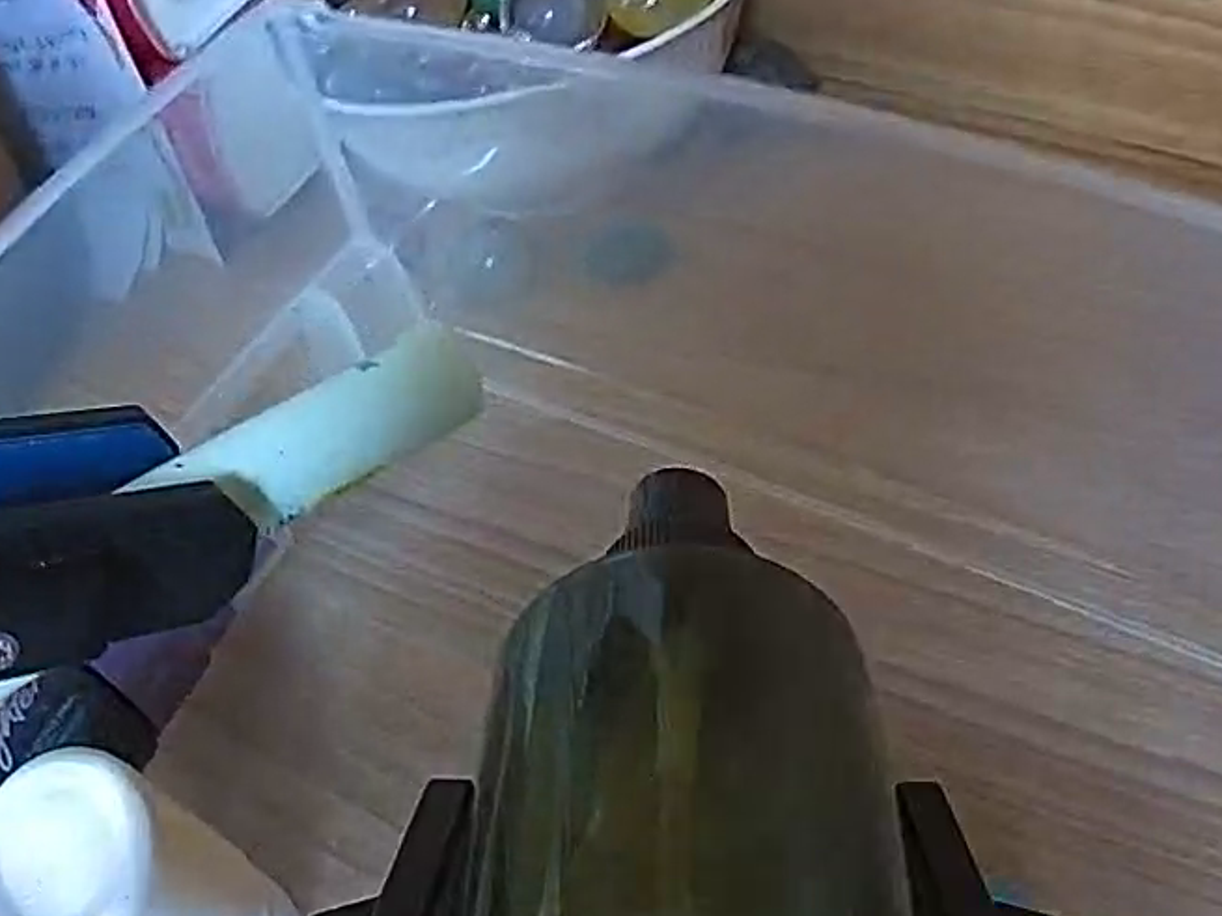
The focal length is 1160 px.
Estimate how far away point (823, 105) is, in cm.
14.8
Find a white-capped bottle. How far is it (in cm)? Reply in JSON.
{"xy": [120, 903], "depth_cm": 11.6}
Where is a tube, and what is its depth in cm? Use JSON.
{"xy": [344, 428], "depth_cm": 14.9}
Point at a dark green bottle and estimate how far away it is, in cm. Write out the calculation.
Pixel: (689, 791)
Endpoints: (473, 877), (895, 800)
Apparent span = √((895 - 473)² + (877 - 800)²) = 429 px
Real span ≈ 3.5 cm
Distance from the camera = focal length × real span / apparent span = 1160 × 3.5 / 429 = 9.5 cm
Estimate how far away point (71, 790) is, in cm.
12.5
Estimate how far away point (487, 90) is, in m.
0.179
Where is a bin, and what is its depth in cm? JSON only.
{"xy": [1071, 194], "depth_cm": 13.4}
